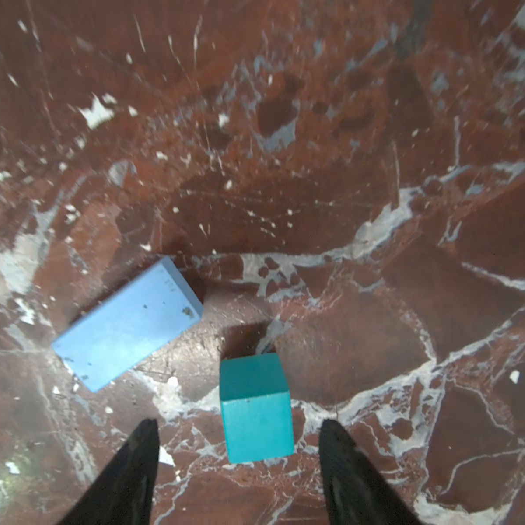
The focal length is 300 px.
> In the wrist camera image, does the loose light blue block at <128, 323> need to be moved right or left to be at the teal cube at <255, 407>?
right
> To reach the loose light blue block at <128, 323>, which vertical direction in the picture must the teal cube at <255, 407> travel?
up
